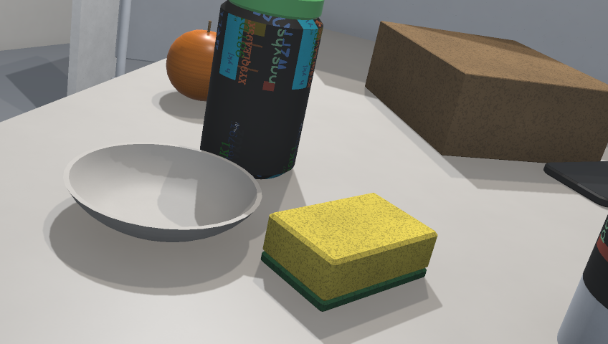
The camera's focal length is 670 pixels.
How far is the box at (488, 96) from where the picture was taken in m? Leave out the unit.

0.594

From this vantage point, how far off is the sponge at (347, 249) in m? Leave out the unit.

0.347

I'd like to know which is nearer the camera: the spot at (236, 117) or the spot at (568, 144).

spot at (236, 117)

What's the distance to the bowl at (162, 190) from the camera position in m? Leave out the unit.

0.426

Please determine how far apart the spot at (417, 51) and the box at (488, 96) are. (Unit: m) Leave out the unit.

0.099

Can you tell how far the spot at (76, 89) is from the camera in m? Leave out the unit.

2.641

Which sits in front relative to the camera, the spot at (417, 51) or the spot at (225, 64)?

spot at (225, 64)

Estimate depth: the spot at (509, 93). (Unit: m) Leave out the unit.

0.599

